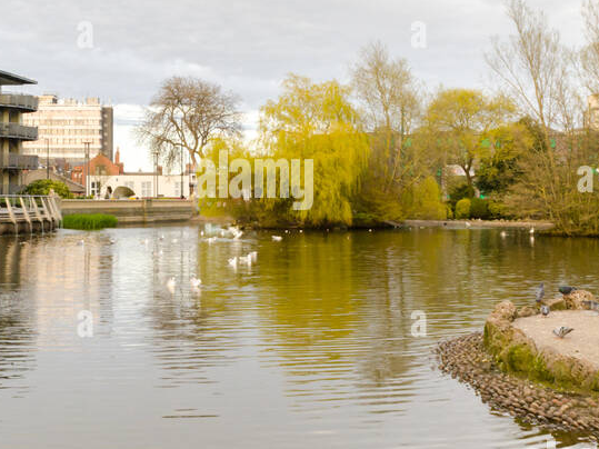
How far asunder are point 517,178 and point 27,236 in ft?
112

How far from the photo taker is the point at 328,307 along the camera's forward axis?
18.3 meters

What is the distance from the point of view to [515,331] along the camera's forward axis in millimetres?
12413

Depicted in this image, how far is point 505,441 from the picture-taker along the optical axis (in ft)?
27.1

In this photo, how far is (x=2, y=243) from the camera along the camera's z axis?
41.6m

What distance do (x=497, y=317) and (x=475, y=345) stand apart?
57 centimetres

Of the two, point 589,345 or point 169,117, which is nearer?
point 589,345

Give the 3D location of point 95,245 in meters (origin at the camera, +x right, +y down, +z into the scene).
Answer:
(-9.36, 0.94, 41.70)

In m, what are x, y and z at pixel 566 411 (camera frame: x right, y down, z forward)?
(2.67, 1.88, 9.39)

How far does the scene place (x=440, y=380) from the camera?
1105 cm

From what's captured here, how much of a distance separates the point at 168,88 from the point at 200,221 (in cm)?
1124

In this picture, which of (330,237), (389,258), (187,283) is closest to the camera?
(187,283)

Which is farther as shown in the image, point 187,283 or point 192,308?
point 187,283

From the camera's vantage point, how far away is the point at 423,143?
60914mm

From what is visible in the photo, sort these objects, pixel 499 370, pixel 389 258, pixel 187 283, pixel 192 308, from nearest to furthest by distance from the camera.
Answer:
pixel 499 370, pixel 192 308, pixel 187 283, pixel 389 258

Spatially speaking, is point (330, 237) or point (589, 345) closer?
point (589, 345)

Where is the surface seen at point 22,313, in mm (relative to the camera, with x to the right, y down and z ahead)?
(-5247, 1697, 17210)

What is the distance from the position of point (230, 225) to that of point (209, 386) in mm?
48156

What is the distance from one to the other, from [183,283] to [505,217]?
4729cm

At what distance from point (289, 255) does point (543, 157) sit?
18379mm

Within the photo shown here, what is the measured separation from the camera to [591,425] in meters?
8.94

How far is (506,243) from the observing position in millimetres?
42301

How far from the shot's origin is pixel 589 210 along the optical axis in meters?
46.3
